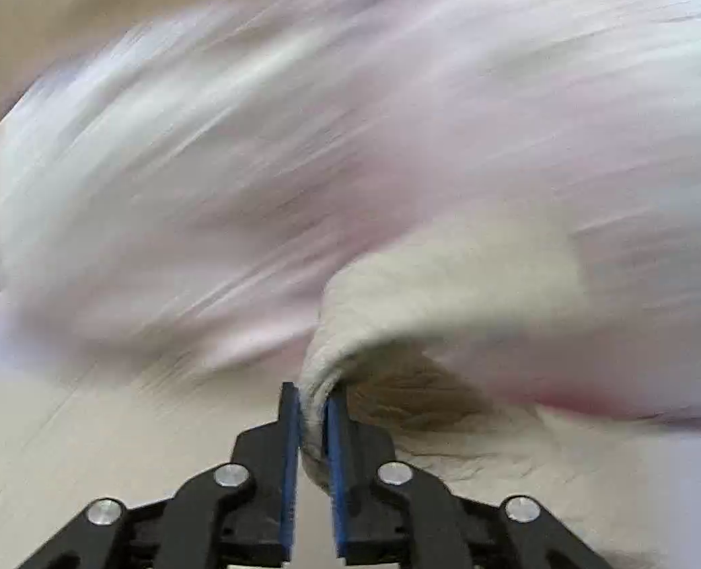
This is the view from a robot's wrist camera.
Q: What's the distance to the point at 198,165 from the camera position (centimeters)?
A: The point at 198,165 sits about 30.0 centimetres away.
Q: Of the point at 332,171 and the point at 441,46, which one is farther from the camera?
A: Farther: the point at 332,171
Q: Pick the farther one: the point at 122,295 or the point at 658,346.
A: Farther: the point at 122,295
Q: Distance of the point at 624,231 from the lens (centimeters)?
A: Looks like 22.6 centimetres.
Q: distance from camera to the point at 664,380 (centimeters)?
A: It's roughly 25.3 centimetres from the lens.
